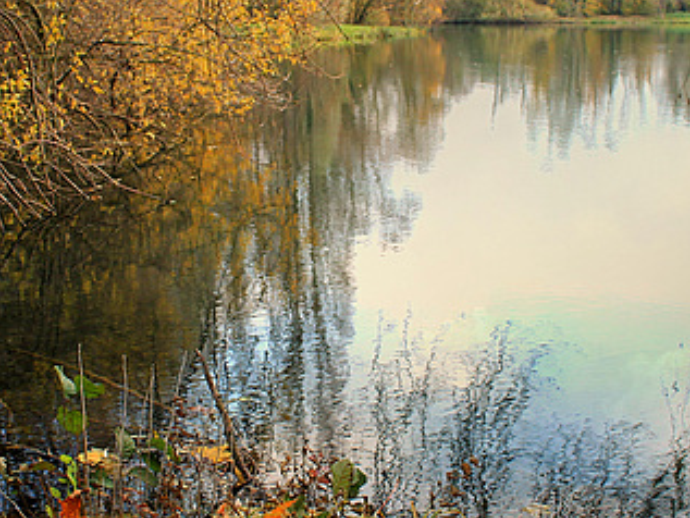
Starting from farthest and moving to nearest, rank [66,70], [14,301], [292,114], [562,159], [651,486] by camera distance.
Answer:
1. [292,114]
2. [562,159]
3. [66,70]
4. [14,301]
5. [651,486]

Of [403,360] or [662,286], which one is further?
[662,286]

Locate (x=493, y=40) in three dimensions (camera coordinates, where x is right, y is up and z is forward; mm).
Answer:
(6444, 9568, 44328)

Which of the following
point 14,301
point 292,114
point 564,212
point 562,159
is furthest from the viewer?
point 292,114

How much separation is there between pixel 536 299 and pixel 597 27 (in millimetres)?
44918

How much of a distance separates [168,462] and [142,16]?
8.55 meters

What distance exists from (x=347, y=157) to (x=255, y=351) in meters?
8.93

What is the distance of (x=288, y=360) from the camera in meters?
6.82

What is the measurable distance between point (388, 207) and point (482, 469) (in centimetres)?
715

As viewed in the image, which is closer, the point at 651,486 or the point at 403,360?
the point at 651,486

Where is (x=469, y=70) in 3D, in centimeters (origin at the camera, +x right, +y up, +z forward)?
(364, 556, 2989)

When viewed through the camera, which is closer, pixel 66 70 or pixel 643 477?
pixel 643 477

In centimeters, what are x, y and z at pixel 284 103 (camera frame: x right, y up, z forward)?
(-112, 285, 1843)

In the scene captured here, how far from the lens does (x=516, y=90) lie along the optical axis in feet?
81.2

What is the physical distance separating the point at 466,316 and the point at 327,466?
3144 millimetres

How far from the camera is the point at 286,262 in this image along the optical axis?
955 centimetres

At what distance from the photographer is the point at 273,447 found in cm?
543

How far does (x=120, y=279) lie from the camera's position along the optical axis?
8.95 m

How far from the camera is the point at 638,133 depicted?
1730 centimetres

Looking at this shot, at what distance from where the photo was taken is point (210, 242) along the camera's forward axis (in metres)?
10.3

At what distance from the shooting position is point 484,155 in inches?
629

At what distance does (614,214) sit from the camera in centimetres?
1169

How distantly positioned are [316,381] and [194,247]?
13.4 ft
